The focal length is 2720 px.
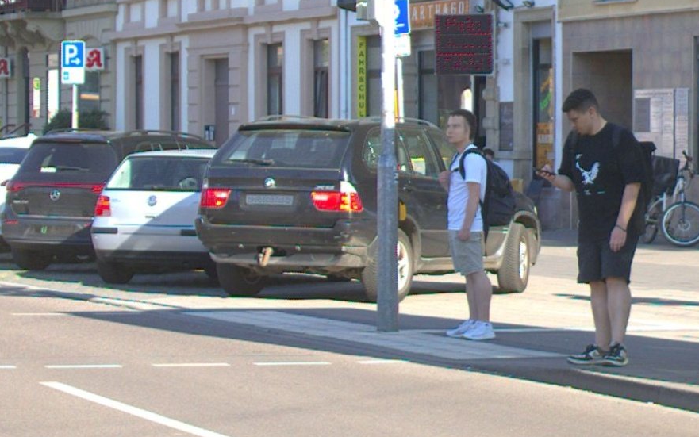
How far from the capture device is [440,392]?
52.4 feet

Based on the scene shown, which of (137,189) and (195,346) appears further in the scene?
(137,189)

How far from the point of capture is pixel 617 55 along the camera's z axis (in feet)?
140

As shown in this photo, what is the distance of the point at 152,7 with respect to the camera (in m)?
63.6

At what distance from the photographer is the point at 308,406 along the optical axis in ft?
49.0

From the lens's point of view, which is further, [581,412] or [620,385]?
[620,385]

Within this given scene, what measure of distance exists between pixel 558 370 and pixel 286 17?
1521 inches

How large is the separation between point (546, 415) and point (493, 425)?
605mm

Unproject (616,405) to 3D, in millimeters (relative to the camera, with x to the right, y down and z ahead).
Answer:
(1494, 1042, 15204)

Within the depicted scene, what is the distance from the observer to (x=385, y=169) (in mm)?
25317

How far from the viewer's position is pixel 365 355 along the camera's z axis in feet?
61.1

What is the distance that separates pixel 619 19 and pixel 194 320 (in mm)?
20526

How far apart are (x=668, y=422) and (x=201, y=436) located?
263cm

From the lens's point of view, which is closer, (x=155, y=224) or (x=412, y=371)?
(x=412, y=371)

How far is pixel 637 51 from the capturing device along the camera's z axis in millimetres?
42684

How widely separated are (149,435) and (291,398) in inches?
76.5

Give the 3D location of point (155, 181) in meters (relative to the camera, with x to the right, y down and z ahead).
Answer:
(-2.05, -0.39, 28.82)

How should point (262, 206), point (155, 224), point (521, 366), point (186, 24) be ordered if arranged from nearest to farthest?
point (521, 366), point (262, 206), point (155, 224), point (186, 24)

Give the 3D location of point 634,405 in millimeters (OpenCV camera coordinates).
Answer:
(1599, 1046, 15245)

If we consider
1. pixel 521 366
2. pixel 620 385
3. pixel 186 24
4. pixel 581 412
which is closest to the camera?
pixel 581 412

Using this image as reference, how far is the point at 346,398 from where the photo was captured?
607 inches

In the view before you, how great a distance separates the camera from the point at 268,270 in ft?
86.6

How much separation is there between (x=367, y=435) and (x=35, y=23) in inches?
2244
